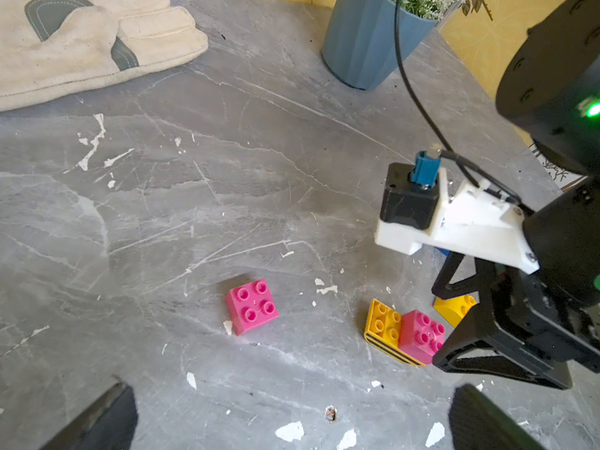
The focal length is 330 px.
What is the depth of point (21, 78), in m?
0.267
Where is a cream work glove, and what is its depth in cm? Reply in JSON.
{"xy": [12, 46], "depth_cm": 28.2}
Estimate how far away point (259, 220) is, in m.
0.312
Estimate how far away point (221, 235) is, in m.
0.289
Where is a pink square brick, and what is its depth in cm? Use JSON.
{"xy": [248, 300], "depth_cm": 25.1}
